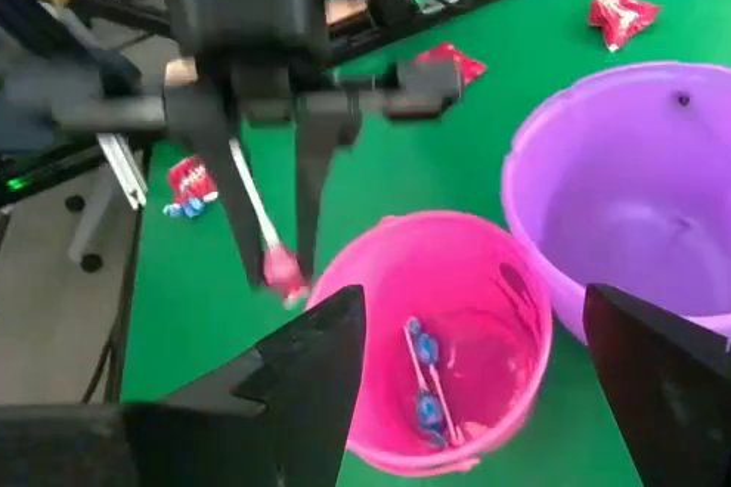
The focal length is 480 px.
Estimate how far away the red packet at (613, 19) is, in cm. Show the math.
Actual size ≈ 5.7 cm
Opposite edges: (590, 9), (638, 30)
Size in pixels = sqrt((638 - 590)^2 + (30 - 9)^2) = 52 px
Depth = focal length * actual size / size in pixels = 480 * 5.7 / 52 = 52.6 cm
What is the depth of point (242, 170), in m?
0.202
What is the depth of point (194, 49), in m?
0.166
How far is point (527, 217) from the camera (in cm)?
32.1
